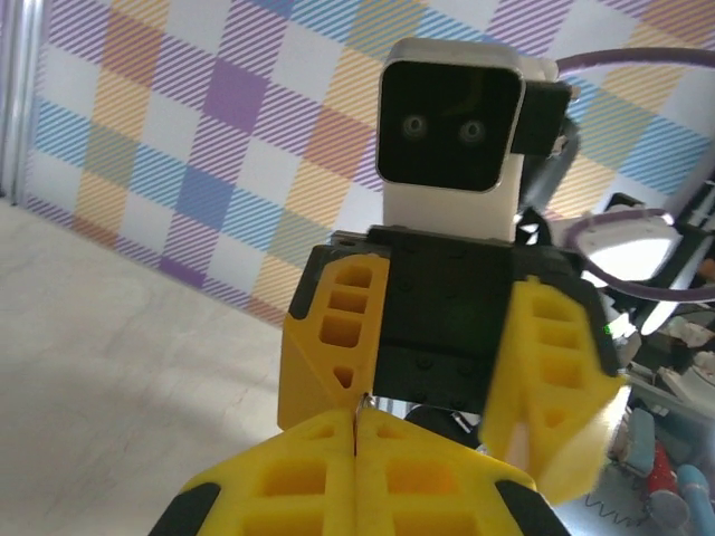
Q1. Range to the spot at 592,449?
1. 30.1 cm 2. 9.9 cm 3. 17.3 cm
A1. 2

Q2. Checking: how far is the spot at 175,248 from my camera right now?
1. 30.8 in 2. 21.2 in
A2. 1

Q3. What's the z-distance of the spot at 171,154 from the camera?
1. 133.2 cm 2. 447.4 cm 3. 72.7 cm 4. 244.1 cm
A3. 3

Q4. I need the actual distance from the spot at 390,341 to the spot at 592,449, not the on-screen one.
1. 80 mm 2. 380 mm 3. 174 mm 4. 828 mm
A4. 1

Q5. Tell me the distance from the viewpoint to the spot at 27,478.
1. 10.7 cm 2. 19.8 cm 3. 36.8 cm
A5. 3

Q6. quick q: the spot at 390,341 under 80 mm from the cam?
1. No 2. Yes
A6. 1

